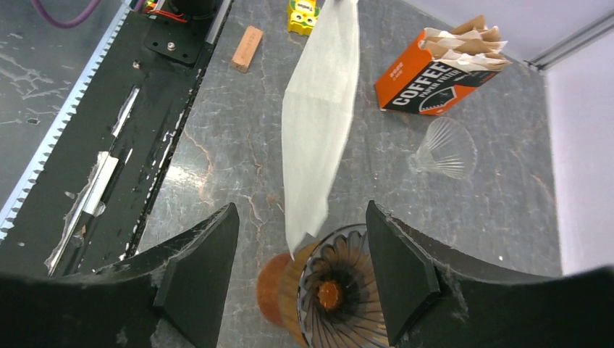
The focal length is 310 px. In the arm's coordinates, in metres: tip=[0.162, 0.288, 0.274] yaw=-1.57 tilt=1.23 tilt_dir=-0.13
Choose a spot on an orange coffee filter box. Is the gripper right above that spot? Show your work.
Orange coffee filter box: at (435, 65)
Spot straight below the gripper: (302, 210)
Gap right in the image ≈ 0.240 m
Gap up in the image ≈ 0.244 m
Image right, in the arm's axes = (cos(yaw), sin(yaw)) = (cos(-1.57), sin(-1.57)) = (0.001, -1.000)
Image up, in the arm's axes = (-sin(yaw), cos(yaw)) = (1.000, 0.001)
Move = gap right × image right + gap up × image up = 0.240 × (0.001, -1.000) + 0.244 × (1.000, 0.001) = (0.244, -0.240) m
New position = tip + move = (0.162, 0.288) + (0.244, -0.240) = (0.406, 0.048) m
Distance to move = √(0.244² + (-0.240)²) = 0.342 m
Lined up (within 0.02 m)? 0.342 ≥ 0.02, so no
